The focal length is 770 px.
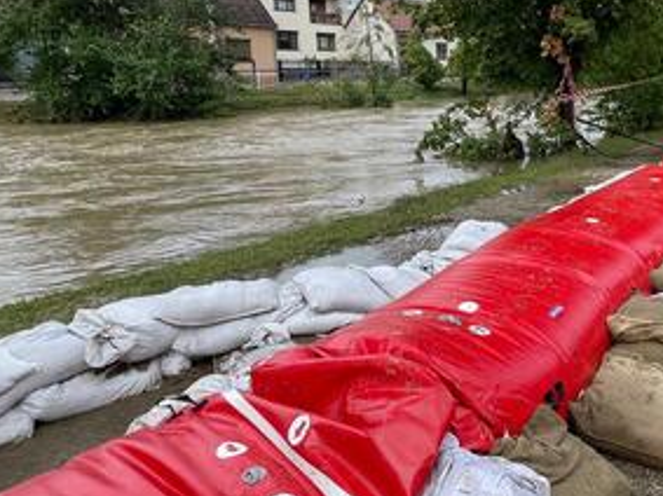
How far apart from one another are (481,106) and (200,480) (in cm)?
996

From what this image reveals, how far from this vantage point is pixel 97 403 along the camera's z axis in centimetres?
361

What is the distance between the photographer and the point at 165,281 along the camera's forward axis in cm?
544

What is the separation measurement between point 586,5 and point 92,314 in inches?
337

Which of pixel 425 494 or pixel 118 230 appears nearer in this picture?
pixel 425 494

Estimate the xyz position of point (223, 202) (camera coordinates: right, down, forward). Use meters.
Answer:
(-1.22, -0.53, 9.75)

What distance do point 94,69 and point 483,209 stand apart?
20.7 meters

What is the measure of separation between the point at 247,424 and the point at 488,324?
0.94m

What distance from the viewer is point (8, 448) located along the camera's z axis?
3.35m

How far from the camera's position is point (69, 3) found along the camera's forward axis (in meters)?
26.5

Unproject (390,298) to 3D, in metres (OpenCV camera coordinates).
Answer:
(0.32, 0.27, 4.10)

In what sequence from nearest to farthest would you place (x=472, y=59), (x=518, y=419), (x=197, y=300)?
(x=518, y=419) → (x=197, y=300) → (x=472, y=59)

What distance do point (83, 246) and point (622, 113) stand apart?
349 inches

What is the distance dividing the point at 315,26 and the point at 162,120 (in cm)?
2604

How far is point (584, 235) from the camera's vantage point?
12.2ft

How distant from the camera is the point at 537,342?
267 centimetres

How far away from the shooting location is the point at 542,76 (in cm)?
1068

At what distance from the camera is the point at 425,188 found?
9.81 meters

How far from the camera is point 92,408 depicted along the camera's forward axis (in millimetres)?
3603

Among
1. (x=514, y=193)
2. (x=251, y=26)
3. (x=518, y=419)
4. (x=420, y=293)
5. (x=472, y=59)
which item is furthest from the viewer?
(x=251, y=26)

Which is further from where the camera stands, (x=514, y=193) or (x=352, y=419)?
(x=514, y=193)

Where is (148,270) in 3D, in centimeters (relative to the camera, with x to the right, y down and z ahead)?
(-129, 18, 609)

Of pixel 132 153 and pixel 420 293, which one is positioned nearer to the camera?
pixel 420 293
